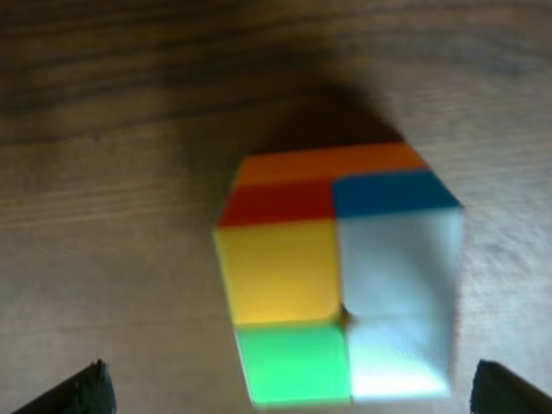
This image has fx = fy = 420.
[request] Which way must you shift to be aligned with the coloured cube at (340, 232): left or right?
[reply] right
